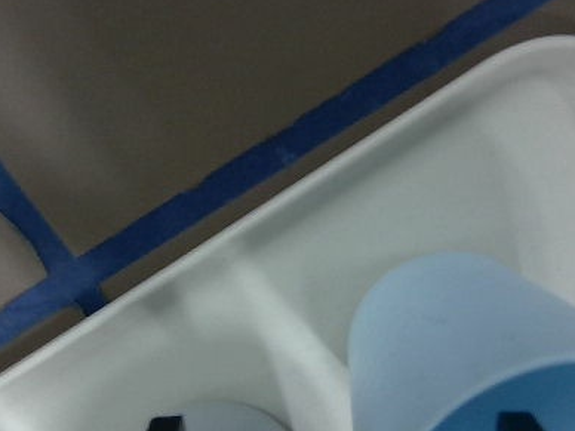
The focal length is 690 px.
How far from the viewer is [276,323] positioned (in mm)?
207

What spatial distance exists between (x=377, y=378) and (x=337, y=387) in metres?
0.057

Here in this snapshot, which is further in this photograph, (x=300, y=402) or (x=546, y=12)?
(x=300, y=402)

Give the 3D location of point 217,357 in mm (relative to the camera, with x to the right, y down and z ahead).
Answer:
(-21, 43, 208)

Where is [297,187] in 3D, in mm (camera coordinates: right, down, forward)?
(3, -8, 188)

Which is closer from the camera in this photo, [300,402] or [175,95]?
[175,95]

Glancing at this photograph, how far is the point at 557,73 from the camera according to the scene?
0.190m

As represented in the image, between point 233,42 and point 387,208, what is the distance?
0.211ft

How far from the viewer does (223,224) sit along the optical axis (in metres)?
0.199

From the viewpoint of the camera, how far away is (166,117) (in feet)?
0.619

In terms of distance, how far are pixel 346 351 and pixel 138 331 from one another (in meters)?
0.063

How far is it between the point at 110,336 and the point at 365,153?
92 millimetres

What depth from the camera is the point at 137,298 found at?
197 mm

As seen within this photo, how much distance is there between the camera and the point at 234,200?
197 millimetres

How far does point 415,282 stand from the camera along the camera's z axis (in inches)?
7.59

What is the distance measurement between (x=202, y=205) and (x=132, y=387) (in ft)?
0.198

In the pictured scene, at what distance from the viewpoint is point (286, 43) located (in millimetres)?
186

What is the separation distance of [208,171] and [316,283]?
46 mm

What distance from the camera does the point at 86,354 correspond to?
204mm

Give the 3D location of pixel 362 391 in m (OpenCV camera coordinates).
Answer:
(0.018, 0.043, 0.170)
